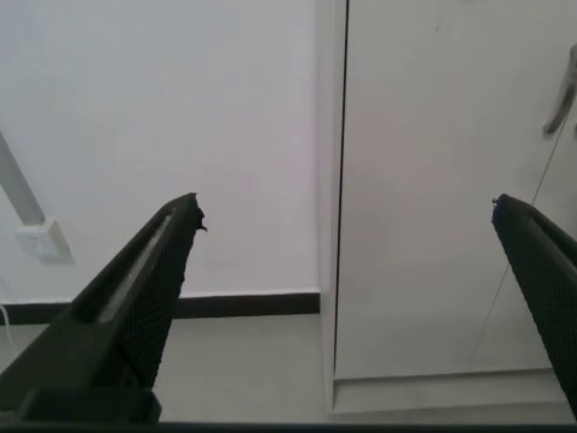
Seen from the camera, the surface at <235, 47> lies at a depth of 54 centimetres.
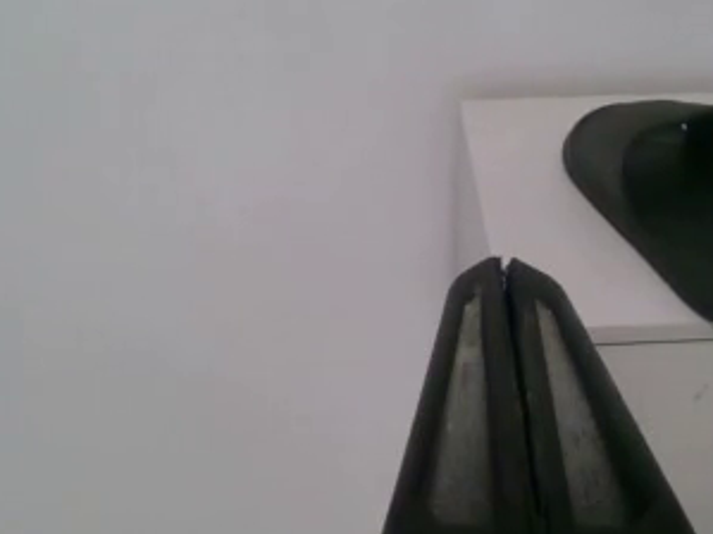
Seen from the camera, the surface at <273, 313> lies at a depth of 57 centimetres.
